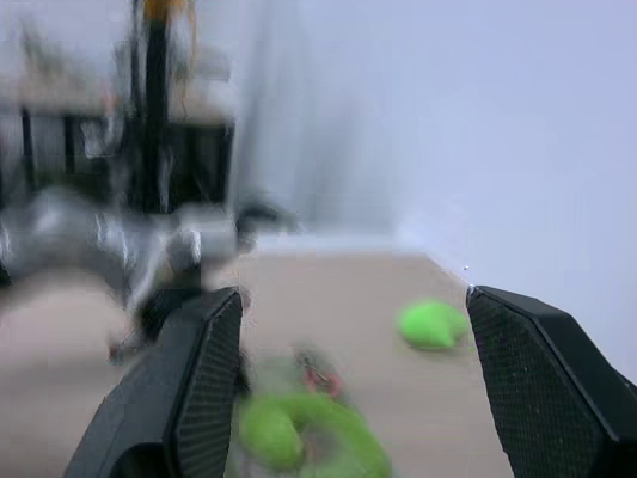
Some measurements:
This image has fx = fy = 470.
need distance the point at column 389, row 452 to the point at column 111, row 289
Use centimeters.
approx 28.3 cm
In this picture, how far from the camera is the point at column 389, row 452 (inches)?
I'd say 16.7 in.
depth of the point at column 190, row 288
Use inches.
Depth: 13.6 in.
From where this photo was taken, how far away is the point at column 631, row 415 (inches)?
Roughly 2.4 in from the viewpoint.
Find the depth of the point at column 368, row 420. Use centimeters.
Looks like 45.8 cm.
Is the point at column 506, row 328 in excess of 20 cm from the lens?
No
